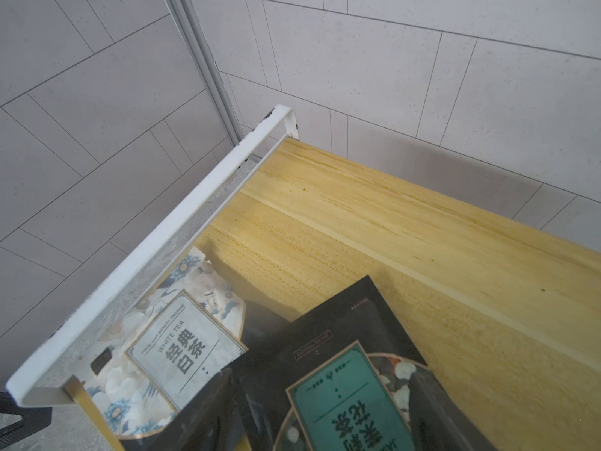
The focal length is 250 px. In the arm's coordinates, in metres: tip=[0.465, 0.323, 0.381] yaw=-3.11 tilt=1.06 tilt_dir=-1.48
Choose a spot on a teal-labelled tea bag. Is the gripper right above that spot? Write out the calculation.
Teal-labelled tea bag: at (344, 398)
Going straight down, the gripper lands at: (323, 387)
Offset right in the picture ≈ 0.008 m
Offset up in the picture ≈ -0.004 m
Picture right, in the arm's axes = (cos(yaw), sin(yaw)) = (cos(-3.11), sin(-3.11)) = (-1.000, -0.032)
Picture up, in the arm's axes = (-sin(yaw), cos(yaw)) = (0.032, -1.000)
Move = offset right * picture right + offset up * picture up = 0.008 * (-1.000, -0.032) + (-0.004) * (0.032, -1.000) = (-0.008, 0.004) m
New position = tip + move = (0.465, 0.323) + (-0.008, 0.004) = (0.457, 0.327) m
Distance to move = sqrt((-0.008)^2 + 0.004^2) = 0.009 m
Lined up (within 0.02 m)? 0.009 < 0.02, so yes
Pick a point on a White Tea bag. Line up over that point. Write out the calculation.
White Tea bag: at (180, 350)
Going straight down, the gripper lands at: (323, 387)
Offset right in the picture ≈ -0.070 m
Offset up in the picture ≈ 0.014 m
Picture right, in the arm's axes = (cos(yaw), sin(yaw)) = (cos(-3.11), sin(-3.11)) = (-1.000, -0.032)
Picture up, in the arm's axes = (-sin(yaw), cos(yaw)) = (0.032, -1.000)
Move = offset right * picture right + offset up * picture up = -0.070 * (-1.000, -0.032) + 0.014 * (0.032, -1.000) = (0.070, -0.012) m
New position = tip + move = (0.465, 0.323) + (0.070, -0.012) = (0.535, 0.311) m
Distance to move = sqrt(0.070^2 + (-0.012)^2) = 0.071 m
Already lined up (within 0.02 m)? 0.071 >= 0.02, so no
